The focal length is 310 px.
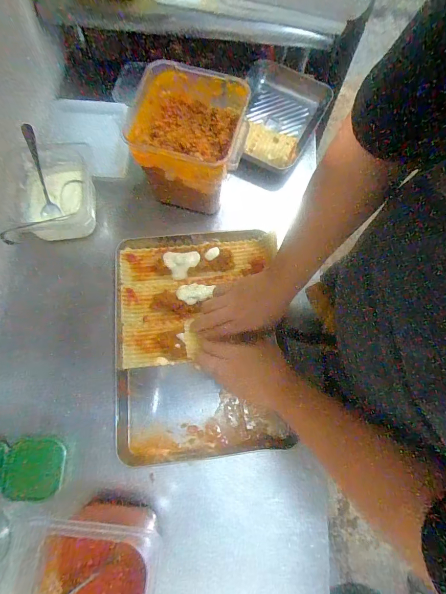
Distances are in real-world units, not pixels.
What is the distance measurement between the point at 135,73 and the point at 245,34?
0.245m

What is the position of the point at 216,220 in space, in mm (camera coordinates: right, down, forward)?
(-14, -157, 641)

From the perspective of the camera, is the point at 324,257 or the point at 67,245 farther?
the point at 67,245

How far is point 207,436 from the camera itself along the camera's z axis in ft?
1.721

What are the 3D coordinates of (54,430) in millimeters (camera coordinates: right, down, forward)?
(-283, 223, 527)

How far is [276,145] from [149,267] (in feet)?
1.178

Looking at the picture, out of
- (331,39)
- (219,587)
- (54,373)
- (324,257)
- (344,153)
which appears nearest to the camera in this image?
(344,153)

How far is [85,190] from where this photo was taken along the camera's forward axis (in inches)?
24.18

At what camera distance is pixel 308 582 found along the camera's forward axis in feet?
1.546

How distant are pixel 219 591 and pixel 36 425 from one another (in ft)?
1.262

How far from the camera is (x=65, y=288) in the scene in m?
0.605

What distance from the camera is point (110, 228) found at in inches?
24.87

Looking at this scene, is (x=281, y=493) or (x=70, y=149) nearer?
(x=281, y=493)

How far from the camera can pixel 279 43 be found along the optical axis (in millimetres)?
639

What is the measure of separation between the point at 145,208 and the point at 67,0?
38.6 centimetres

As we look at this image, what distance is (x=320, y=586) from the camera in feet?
1.535

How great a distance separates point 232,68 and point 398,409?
0.721 metres

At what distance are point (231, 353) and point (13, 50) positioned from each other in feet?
2.431

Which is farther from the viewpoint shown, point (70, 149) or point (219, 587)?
point (70, 149)

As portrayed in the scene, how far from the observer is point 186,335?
1.796 ft

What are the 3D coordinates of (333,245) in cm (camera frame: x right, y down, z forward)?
(14.1, -6.6, 40.1)

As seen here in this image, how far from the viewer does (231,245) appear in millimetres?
620

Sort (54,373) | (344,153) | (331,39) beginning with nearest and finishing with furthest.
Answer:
(344,153)
(54,373)
(331,39)
